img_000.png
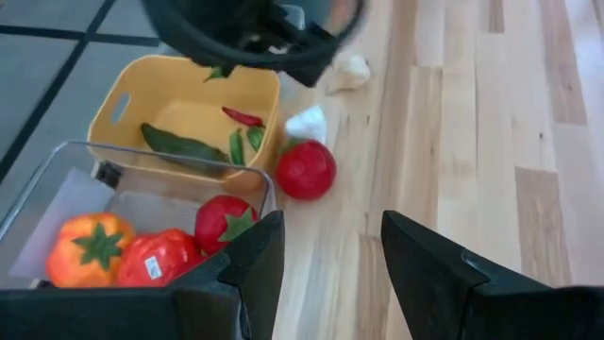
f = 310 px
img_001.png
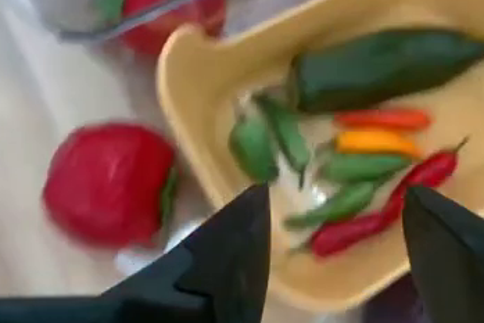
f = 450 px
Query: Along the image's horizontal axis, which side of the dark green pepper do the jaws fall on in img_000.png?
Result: Right
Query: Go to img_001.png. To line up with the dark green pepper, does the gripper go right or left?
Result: Right
